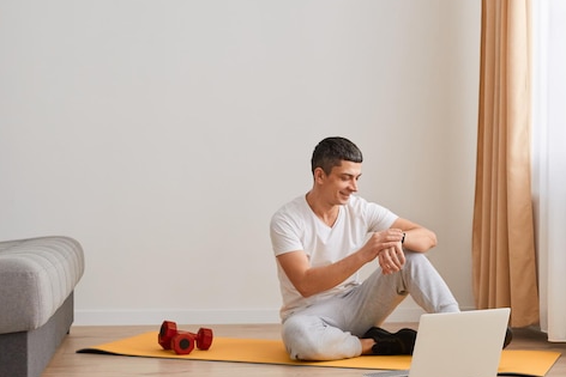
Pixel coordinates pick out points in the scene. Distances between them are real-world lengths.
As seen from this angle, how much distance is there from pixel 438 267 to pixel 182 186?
133 centimetres

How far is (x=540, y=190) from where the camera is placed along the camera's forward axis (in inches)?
153

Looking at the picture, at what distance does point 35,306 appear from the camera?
2600 mm

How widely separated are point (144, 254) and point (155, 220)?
0.17 m

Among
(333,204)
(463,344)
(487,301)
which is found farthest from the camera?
(487,301)

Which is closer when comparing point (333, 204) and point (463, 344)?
point (463, 344)

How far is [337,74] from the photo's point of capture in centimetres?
477

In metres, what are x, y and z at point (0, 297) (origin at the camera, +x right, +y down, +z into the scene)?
(-0.75, 0.29, 2.58)

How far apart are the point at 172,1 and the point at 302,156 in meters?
0.98

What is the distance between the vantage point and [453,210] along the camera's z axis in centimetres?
481

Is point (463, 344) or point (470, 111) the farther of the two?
point (470, 111)

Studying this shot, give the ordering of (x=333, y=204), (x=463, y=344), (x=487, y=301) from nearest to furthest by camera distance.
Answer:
1. (x=463, y=344)
2. (x=333, y=204)
3. (x=487, y=301)

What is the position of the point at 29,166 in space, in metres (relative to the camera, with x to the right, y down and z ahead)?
(-1.20, -0.10, 4.56)

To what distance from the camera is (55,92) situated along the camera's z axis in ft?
15.1

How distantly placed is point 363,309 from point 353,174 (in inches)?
19.2

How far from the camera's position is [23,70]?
180 inches

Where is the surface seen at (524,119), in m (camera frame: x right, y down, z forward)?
(1.02, -0.29, 4.05)

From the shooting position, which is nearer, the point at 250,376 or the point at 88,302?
the point at 250,376

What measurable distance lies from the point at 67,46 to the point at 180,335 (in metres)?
1.74

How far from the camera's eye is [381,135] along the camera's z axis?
478 centimetres

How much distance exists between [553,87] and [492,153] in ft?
2.14

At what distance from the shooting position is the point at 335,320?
344cm

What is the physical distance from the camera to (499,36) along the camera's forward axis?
13.9 feet
